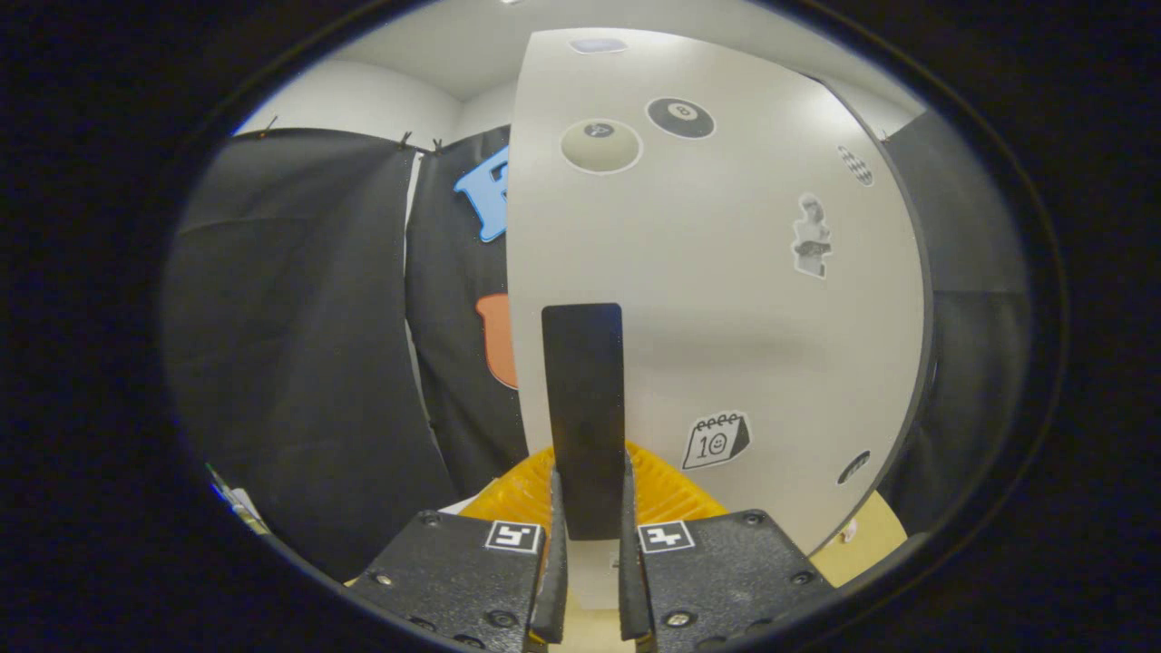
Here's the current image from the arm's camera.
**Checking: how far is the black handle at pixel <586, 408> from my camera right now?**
0.117 m

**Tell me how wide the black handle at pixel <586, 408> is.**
0.030 m

